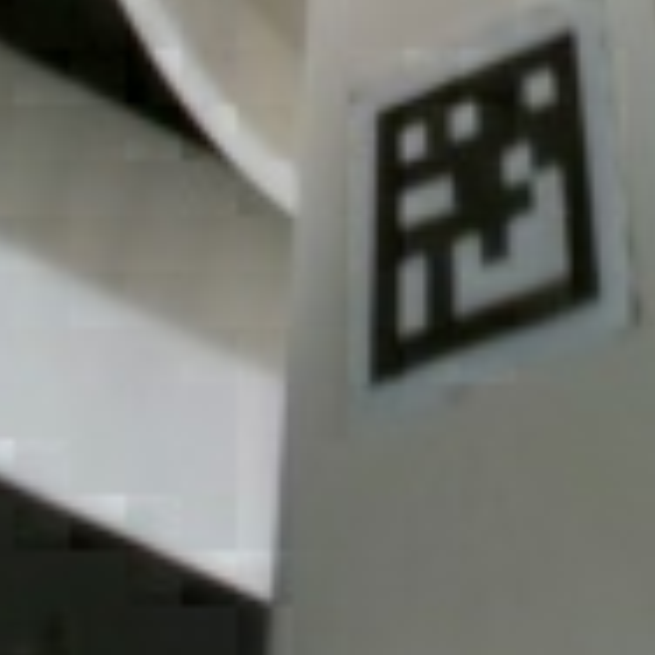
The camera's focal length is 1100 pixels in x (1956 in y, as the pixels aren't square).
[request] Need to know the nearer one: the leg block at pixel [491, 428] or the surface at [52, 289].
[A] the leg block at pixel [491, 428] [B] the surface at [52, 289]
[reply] A
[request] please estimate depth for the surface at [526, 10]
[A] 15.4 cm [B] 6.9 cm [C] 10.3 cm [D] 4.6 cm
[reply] C
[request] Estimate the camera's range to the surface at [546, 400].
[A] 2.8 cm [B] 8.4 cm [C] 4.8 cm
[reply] B
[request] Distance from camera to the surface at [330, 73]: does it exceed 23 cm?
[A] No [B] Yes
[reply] A
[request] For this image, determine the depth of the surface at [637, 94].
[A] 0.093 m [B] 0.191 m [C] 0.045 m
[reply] A
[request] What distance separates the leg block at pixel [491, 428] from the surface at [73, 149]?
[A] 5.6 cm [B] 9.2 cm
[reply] B
